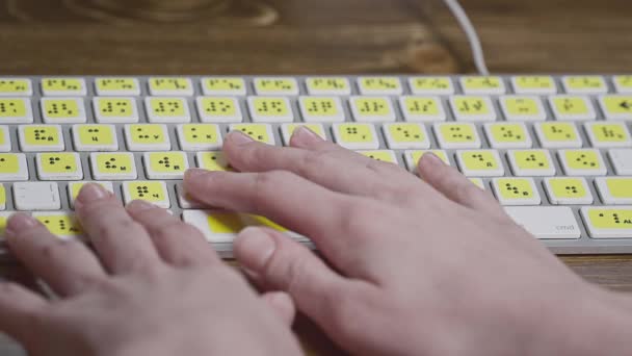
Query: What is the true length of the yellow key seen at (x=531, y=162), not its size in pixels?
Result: 1.7 centimeters
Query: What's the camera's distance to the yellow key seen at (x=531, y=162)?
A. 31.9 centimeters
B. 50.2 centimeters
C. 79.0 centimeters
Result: B.
